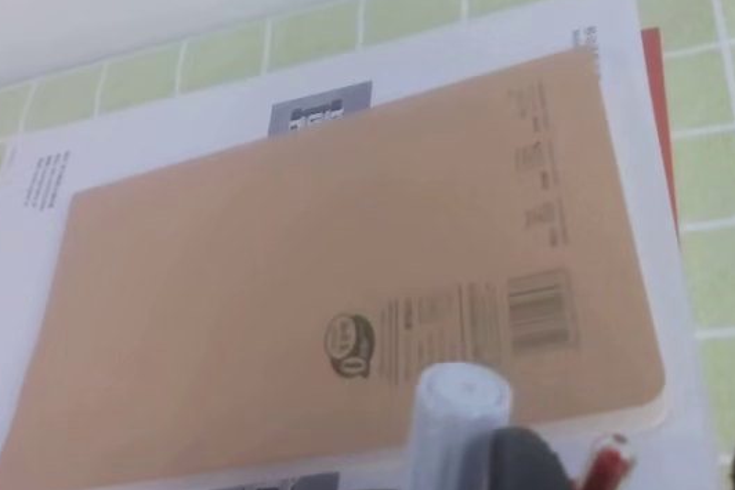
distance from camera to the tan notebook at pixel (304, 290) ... 28.1 cm.
